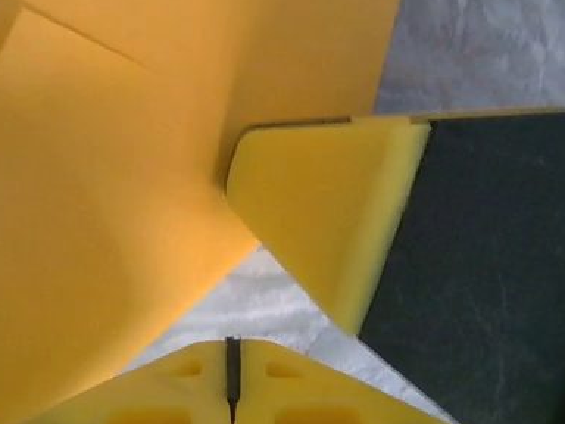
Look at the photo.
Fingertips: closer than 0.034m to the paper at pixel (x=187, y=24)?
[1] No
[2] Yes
1
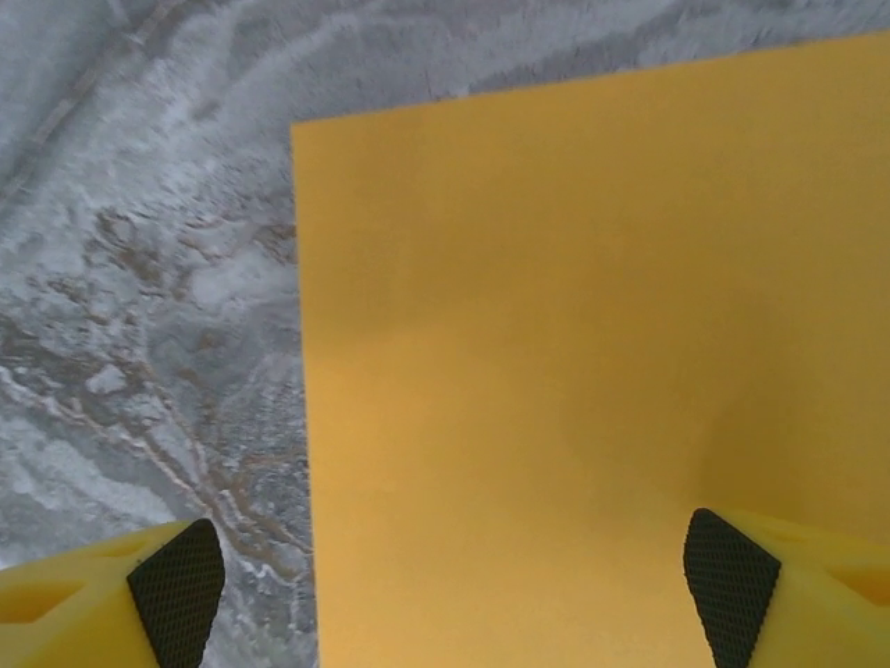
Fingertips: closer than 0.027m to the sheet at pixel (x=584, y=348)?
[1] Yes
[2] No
2
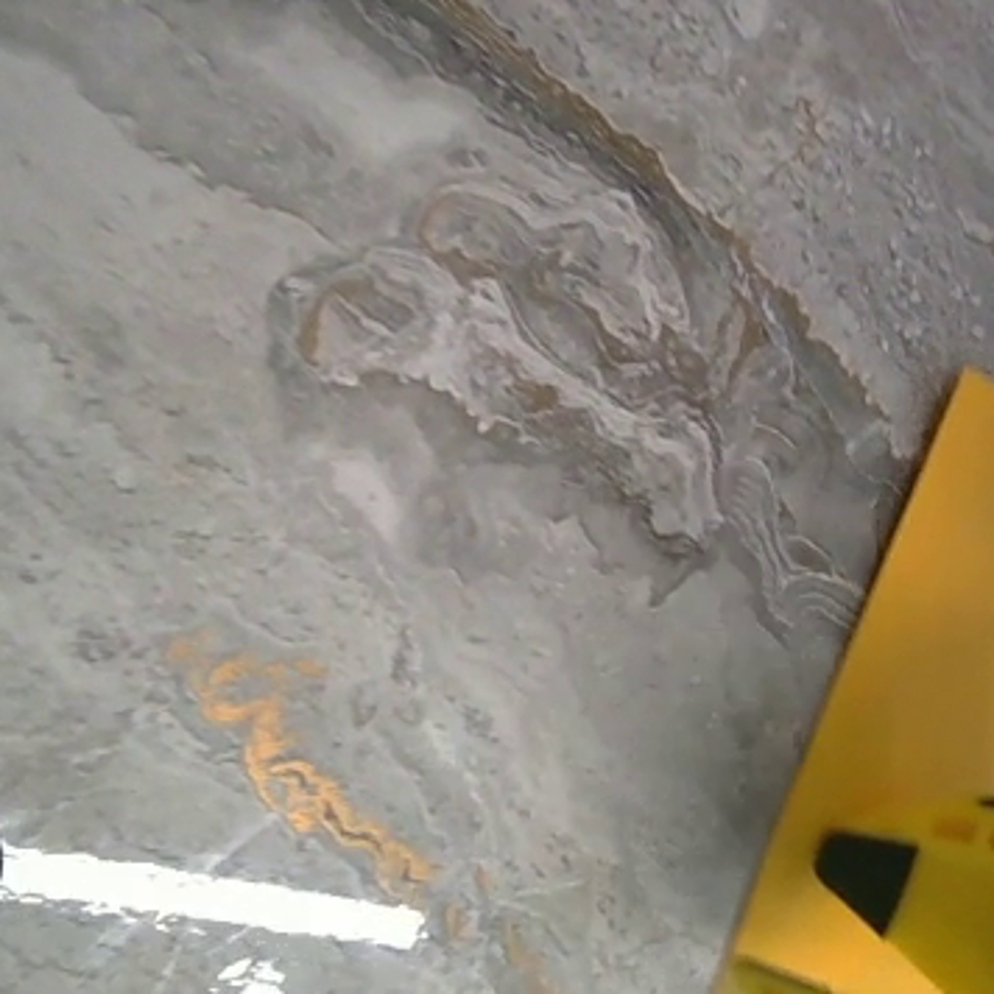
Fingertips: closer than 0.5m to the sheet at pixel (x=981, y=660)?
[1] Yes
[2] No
1
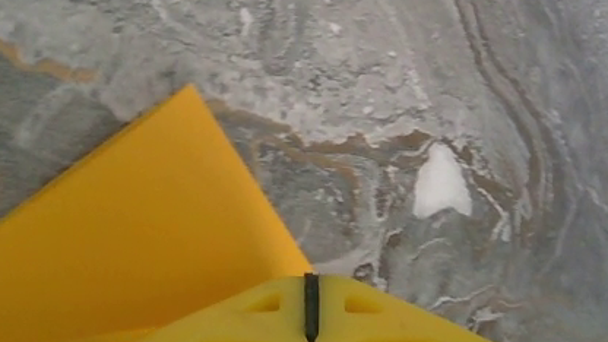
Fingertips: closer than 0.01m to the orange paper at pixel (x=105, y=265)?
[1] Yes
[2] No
2
